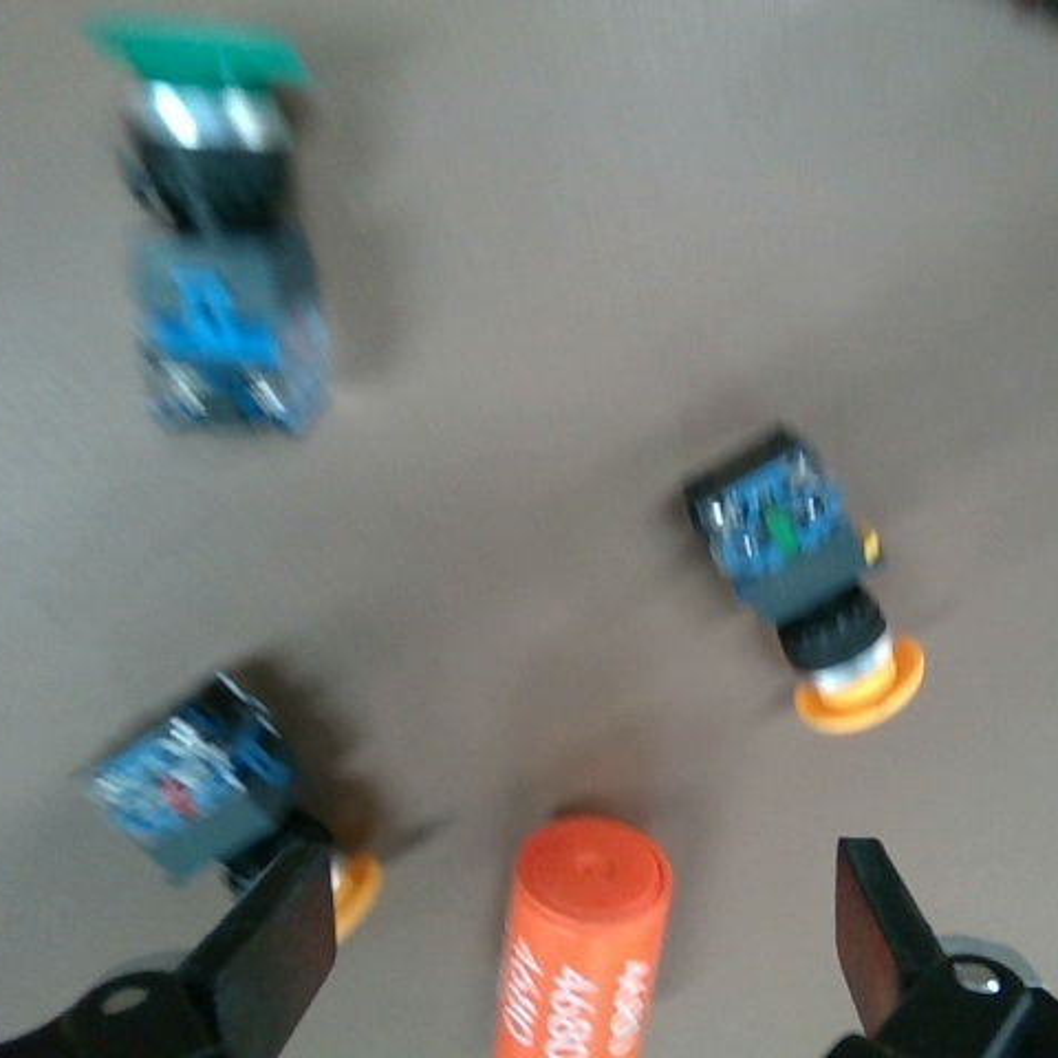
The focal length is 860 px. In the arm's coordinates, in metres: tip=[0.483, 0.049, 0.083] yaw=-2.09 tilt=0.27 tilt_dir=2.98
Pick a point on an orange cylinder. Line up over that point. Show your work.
Orange cylinder: at (589, 893)
Where the gripper would land: (577, 646)
Gap right in the image ~ 0.000 m
Gap up in the image ~ -0.062 m
Image right, in the arm's axes = (cos(yaw), sin(yaw)) = (cos(-2.09), sin(-2.09)) = (-0.496, -0.868)
Image up, in the arm's axes = (-sin(yaw), cos(yaw)) = (0.868, -0.496)
Move = gap right * image right + gap up * image up = 0.000 * (-0.496, -0.868) + (-0.062) * (0.868, -0.496) = (-0.054, 0.031) m
Goal = tip + move = (0.483, 0.049) + (-0.054, 0.031) = (0.429, 0.080) m
Distance to move = sqrt((-0.054)**2 + 0.031**2) = 0.062 m
Lined up before moving (within 0.02 m)? 0.062 >= 0.02, so no
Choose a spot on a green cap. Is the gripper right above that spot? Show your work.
Green cap: at (199, 54)
Where the gripper would land: (577, 646)
Gap right in the image ~ -0.067 m
Gap up in the image ~ 0.148 m
Image right, in the arm's axes = (cos(yaw), sin(yaw)) = (cos(-2.09), sin(-2.09)) = (-0.496, -0.868)
Image up, in the arm's axes = (-sin(yaw), cos(yaw)) = (0.868, -0.496)
Move = gap right * image right + gap up * image up = -0.067 * (-0.496, -0.868) + 0.148 * (0.868, -0.496) = (0.162, -0.015) m
Goal = tip + move = (0.483, 0.049) + (0.162, -0.015) = (0.645, 0.034) m
Distance to move = sqrt(0.162**2 + (-0.015)**2) = 0.163 m
Lined up (within 0.02 m)? 0.163 >= 0.02, so no
